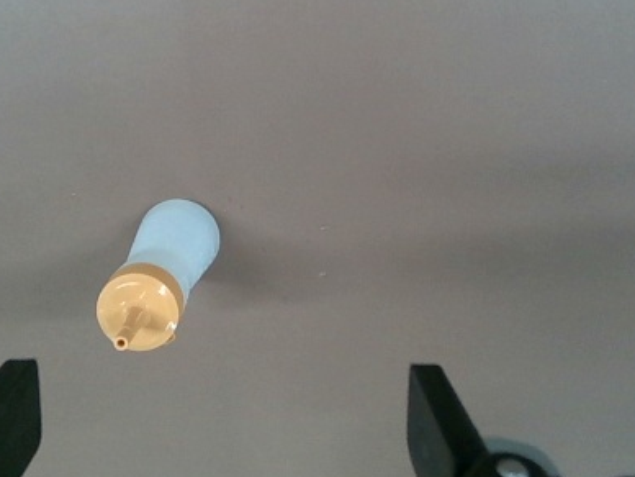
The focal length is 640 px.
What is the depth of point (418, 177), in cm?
54.1
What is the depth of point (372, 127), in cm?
53.5
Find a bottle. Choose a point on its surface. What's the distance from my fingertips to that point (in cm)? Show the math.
Where the fingertips would meet: pixel (228, 377), depth ~ 16.4 cm
Bottle: pixel (141, 304), depth ~ 39.5 cm
Forward = object depth - fingertip depth = 39.5 - 16.4 = 23.1 cm
Right of the fingertips ~ -7.0 cm
Down from the fingertips ~ 3.8 cm
Straight-line distance = sqrt(forward**2 + right**2 + down**2) = sqrt(23.1**2 + (-7.0)**2 + 3.8**2) = 24.4 cm
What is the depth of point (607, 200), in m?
0.539
